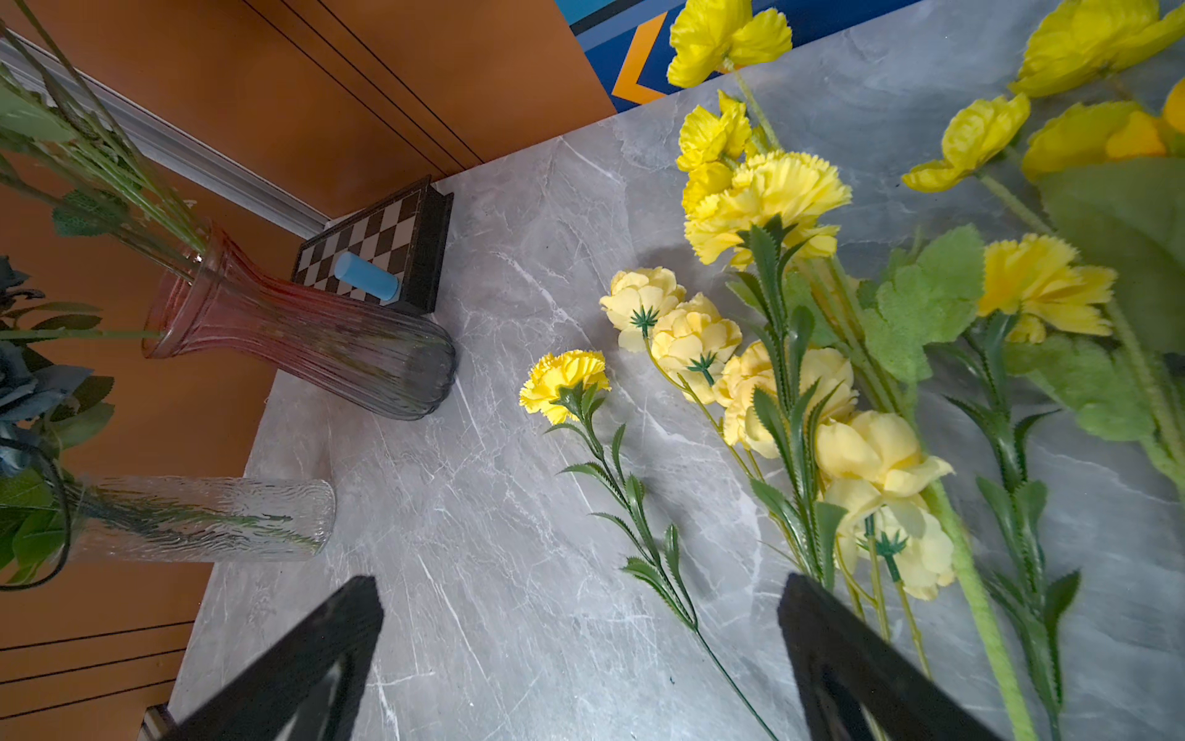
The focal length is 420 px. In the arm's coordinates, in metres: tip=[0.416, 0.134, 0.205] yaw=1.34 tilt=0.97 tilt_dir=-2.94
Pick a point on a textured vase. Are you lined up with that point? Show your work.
Textured vase: at (372, 353)
Where the gripper would land, going straight down: (752, 565)
Error right in the picture ≈ -0.279 m
Error up in the picture ≈ 0.153 m
Picture right, in the arm's axes = (cos(yaw), sin(yaw)) = (cos(1.34), sin(1.34)) = (0.229, 0.973)
Picture up, in the arm's axes = (-sin(yaw), cos(yaw)) = (-0.973, 0.229)
Move = error right × picture right + error up × picture up = -0.279 × (0.229, 0.973) + 0.153 × (-0.973, 0.229) = (-0.213, -0.236) m
Goal = tip + move = (0.416, 0.134) + (-0.213, -0.236) = (0.203, -0.102) m
Distance to move = √((-0.213)² + (-0.236)²) = 0.318 m
Lined up (within 0.02 m)? 0.318 ≥ 0.02, so no
